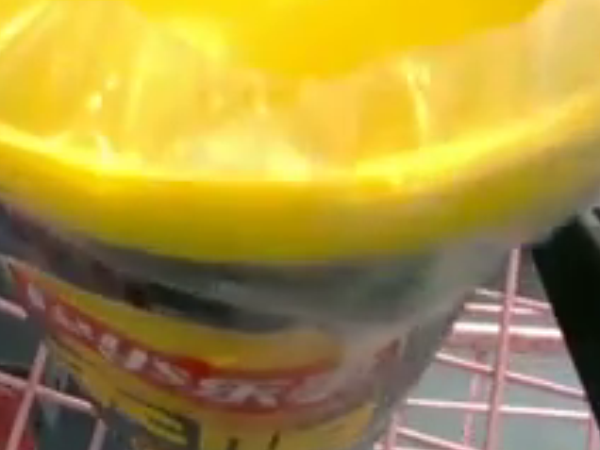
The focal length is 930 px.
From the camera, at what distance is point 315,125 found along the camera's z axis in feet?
0.180

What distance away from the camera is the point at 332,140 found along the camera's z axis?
55mm

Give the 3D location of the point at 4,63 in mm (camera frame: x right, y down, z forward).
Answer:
(-18, -10, 55)

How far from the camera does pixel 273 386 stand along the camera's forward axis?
92 millimetres

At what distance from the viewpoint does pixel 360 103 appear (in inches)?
2.19

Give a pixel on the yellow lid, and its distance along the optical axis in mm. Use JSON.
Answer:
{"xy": [298, 66], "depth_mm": 56}

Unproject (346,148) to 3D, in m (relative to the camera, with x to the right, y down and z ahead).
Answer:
(0.002, -0.004, 0.055)

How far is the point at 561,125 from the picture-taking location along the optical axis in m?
0.057

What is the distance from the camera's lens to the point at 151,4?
0.187 ft

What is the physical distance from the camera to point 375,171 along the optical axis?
54 mm

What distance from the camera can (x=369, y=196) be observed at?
0.054m
